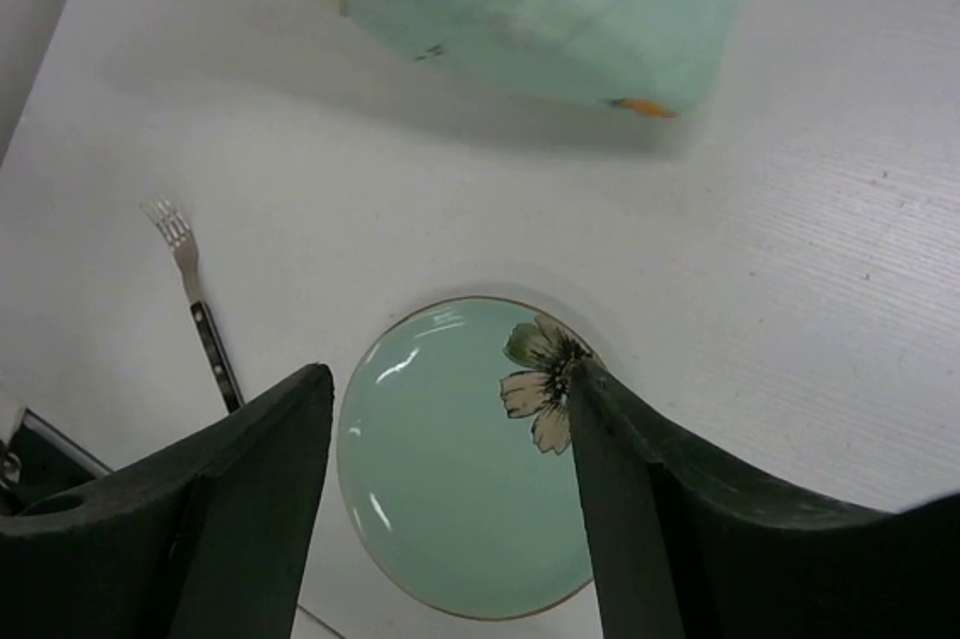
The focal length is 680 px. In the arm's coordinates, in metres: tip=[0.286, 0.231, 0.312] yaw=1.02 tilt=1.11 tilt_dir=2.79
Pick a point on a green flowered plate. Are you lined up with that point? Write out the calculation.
Green flowered plate: pixel (462, 470)
Spot straight below the gripper: (638, 404)
Gap right in the image ≈ -0.116 m
Gap up in the image ≈ -0.041 m
Image right, in the arm's axes = (cos(yaw), sin(yaw)) = (cos(1.02), sin(1.02)) = (0.523, 0.852)
Image up, in the arm's axes = (-sin(yaw), cos(yaw)) = (-0.852, 0.523)
Move = gap right · image right + gap up · image up = -0.116 · (0.523, 0.852) + (-0.041) · (-0.852, 0.523) = (-0.026, -0.120) m
Target = tip + move = (0.286, 0.231) + (-0.026, -0.120) = (0.260, 0.111) m
Length of the move = √((-0.026)² + (-0.120)²) = 0.123 m
Lined up (within 0.02 m)? 0.123 ≥ 0.02, so no
